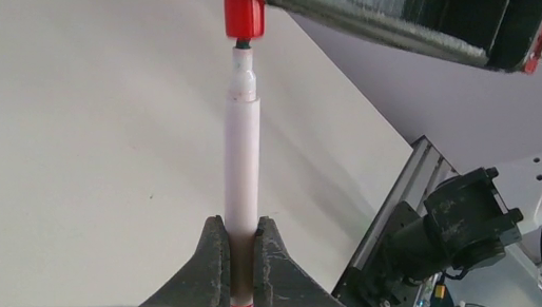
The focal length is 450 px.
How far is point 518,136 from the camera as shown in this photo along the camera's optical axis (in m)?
0.729

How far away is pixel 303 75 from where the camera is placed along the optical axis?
67.0 centimetres

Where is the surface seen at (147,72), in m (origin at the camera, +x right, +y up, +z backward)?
(-0.131, 0.085, -0.476)

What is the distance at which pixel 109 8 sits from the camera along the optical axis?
0.497 metres

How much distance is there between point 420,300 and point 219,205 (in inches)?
10.66

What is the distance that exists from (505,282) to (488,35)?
2.175 feet

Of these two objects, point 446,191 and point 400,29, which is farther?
point 446,191

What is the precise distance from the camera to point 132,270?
1.116ft

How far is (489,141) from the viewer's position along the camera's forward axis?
2.467 feet

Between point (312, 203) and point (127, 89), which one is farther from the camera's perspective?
point (312, 203)

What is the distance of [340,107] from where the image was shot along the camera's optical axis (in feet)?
2.240

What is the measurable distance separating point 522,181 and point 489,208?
38mm

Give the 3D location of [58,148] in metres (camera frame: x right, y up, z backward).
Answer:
(-0.174, 0.004, -0.361)

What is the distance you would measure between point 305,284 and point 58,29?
1.415 feet

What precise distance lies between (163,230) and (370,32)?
30.3cm

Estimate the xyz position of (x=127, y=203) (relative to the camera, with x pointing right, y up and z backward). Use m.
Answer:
(-0.121, -0.042, -0.371)

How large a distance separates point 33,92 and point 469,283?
22.70 inches

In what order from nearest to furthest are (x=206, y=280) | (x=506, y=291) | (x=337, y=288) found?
(x=206, y=280)
(x=337, y=288)
(x=506, y=291)

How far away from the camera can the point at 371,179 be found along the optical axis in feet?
2.046

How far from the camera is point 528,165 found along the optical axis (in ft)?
1.439

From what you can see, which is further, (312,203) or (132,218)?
(312,203)

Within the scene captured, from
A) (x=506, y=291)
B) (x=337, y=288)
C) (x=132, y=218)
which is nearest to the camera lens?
(x=132, y=218)

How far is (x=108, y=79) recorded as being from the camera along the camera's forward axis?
0.437 metres
